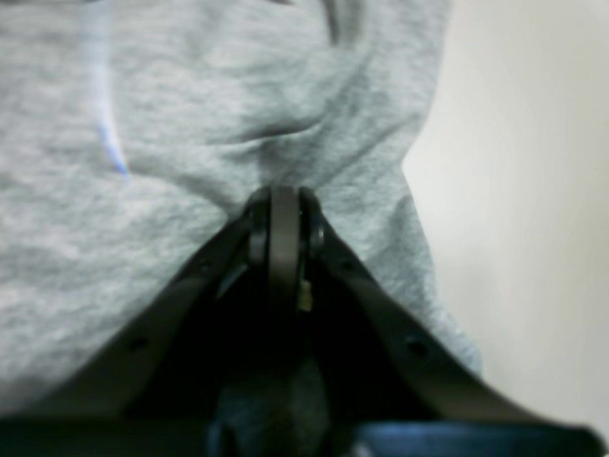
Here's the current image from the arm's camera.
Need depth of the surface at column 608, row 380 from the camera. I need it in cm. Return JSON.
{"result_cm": 15.9}
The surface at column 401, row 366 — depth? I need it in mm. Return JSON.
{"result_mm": 59}
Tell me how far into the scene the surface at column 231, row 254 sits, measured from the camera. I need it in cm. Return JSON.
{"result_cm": 8.9}
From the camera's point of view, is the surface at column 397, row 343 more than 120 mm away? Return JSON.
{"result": false}
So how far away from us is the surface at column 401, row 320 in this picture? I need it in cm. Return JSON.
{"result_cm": 7.0}
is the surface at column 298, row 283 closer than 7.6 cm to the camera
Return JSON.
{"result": false}
